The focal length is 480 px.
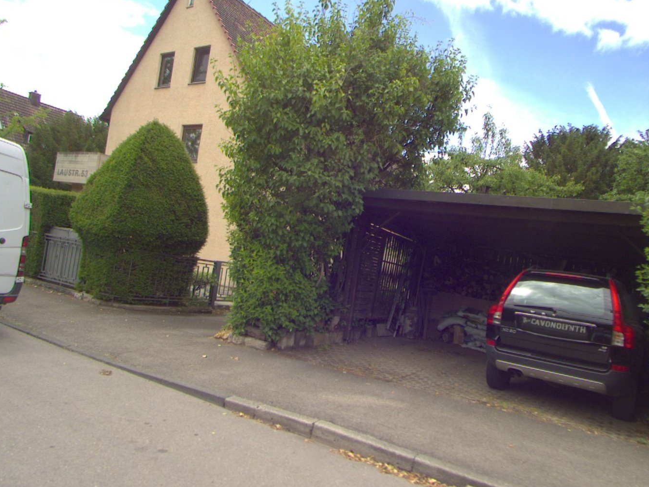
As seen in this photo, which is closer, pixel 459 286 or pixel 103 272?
pixel 103 272

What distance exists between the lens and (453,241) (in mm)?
10887

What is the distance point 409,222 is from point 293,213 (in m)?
2.72

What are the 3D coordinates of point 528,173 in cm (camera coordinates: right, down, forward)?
(497, -165, 1141)

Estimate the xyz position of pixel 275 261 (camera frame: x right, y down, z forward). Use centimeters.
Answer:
(-73, 27, 731)

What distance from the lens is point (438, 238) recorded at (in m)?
11.1

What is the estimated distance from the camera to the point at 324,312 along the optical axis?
27.1 ft

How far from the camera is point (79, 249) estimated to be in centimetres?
1059

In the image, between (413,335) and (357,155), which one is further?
(413,335)

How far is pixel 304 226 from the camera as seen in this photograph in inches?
282

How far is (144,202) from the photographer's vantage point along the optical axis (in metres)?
9.63

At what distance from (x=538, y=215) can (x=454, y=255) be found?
18.2 ft

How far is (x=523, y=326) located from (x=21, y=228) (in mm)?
6873

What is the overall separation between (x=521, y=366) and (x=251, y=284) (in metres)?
4.07

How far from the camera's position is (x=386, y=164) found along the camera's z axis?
8798 millimetres

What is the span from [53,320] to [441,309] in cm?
788

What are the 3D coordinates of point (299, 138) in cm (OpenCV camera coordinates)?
(-34, -143, 683)

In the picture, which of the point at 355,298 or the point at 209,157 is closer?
the point at 355,298

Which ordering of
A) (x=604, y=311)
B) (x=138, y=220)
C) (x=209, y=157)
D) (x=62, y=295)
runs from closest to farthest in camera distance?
1. (x=604, y=311)
2. (x=138, y=220)
3. (x=62, y=295)
4. (x=209, y=157)

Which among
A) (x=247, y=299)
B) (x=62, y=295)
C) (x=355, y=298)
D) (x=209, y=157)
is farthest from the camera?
(x=209, y=157)

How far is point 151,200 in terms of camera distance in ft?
32.0

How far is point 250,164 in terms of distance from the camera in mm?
7218

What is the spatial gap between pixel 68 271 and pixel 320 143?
701cm
